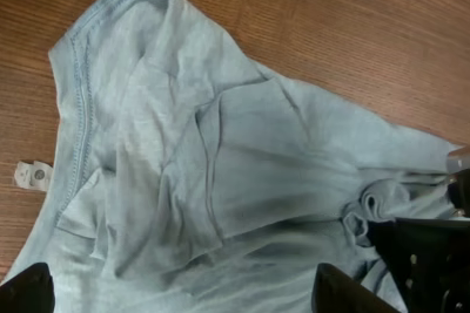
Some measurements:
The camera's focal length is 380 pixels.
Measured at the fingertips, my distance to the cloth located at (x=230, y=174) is 18.7cm.
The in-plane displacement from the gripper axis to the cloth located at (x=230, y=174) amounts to 3.2cm right and 6.7cm down.
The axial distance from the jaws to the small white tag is 13.4cm.
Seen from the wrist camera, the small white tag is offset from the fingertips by 9.5cm left.
